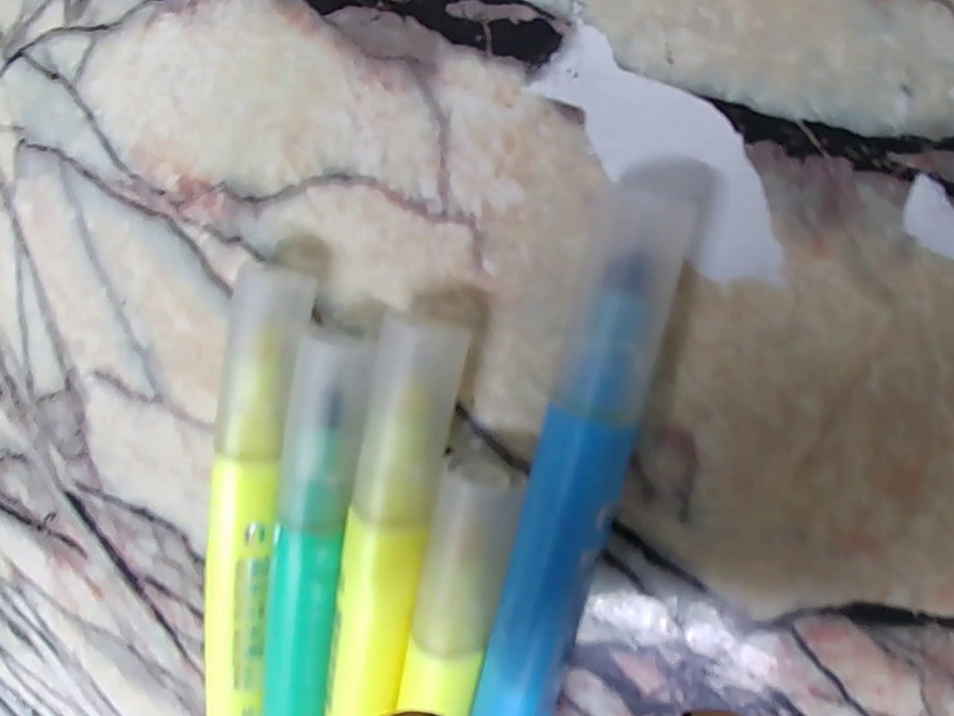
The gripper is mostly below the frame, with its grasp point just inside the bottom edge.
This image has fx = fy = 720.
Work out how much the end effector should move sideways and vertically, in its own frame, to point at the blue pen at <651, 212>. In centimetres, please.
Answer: Shift 1.2 centimetres right and 4.9 centimetres up.
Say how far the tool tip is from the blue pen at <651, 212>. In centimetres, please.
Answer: 7.4 centimetres in a straight line.
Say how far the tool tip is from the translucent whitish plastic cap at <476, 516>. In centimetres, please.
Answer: 3.7 centimetres in a straight line.
